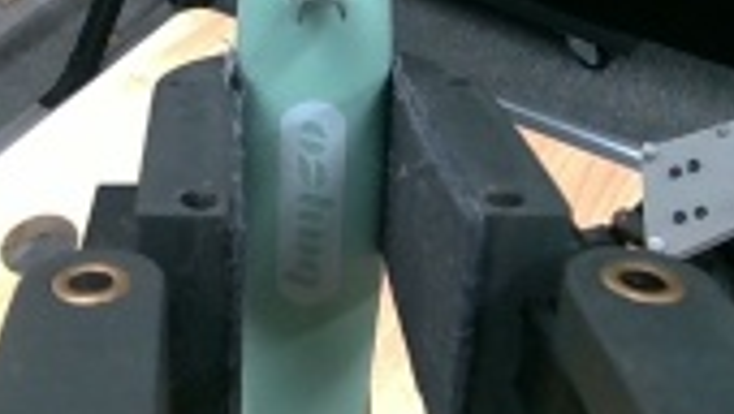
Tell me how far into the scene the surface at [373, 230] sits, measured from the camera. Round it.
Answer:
Around 12 cm
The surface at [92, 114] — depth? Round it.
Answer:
Around 66 cm
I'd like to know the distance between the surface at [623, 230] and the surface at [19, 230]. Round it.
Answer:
Around 36 cm
